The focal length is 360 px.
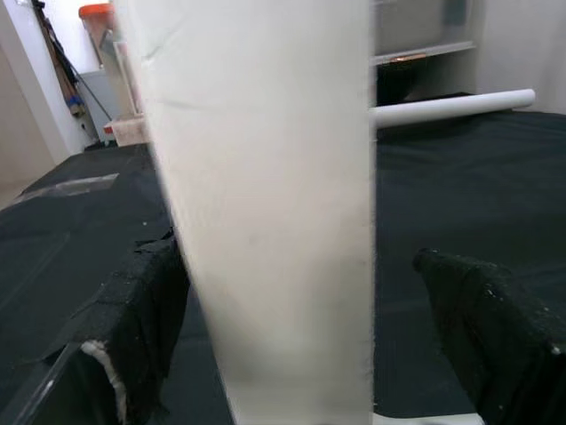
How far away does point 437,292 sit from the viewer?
0.089 meters

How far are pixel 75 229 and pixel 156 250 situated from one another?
38.1 centimetres

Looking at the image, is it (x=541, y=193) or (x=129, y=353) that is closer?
(x=129, y=353)

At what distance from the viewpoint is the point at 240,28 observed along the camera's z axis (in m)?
0.058

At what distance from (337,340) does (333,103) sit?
5.4cm

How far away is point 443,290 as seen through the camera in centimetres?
8.6

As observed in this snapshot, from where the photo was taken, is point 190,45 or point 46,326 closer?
point 190,45

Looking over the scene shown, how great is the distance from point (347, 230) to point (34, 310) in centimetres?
30.3

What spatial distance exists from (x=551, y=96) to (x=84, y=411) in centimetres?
70.5

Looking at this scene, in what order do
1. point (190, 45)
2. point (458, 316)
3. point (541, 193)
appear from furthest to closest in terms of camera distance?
point (541, 193)
point (458, 316)
point (190, 45)

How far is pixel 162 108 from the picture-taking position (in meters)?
0.064

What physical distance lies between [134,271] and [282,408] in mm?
56

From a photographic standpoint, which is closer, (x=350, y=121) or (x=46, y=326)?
(x=350, y=121)

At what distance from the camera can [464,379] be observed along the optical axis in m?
0.080

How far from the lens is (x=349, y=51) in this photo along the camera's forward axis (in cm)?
5.7

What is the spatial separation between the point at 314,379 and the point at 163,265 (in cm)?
4.7

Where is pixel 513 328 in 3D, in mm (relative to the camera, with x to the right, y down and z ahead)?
(42, 21, 65)

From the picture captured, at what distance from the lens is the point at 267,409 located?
0.097 meters

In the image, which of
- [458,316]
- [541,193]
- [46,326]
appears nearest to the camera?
[458,316]

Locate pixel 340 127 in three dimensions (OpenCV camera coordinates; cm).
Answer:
(1.0, -1.5, 6.2)

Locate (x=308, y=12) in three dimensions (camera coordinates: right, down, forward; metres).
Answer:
(0.004, -0.032, 0.058)

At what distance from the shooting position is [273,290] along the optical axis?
0.079m

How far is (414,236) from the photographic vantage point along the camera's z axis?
1.048 ft
